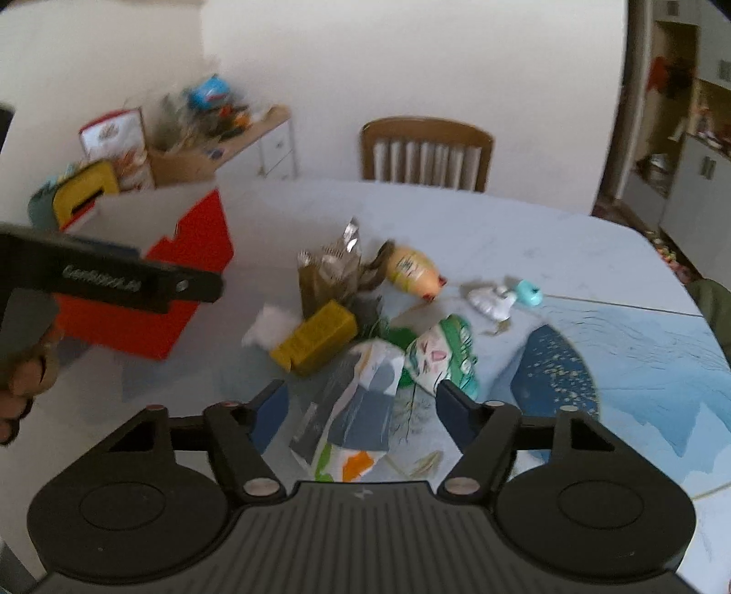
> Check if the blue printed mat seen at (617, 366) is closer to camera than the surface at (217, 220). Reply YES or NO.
YES
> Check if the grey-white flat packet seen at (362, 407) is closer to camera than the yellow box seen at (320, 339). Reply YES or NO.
YES
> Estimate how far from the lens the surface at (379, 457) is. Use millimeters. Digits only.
232
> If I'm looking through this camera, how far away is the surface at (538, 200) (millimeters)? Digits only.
1223
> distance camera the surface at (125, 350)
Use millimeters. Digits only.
325
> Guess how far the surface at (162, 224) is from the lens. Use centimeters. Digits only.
44.7
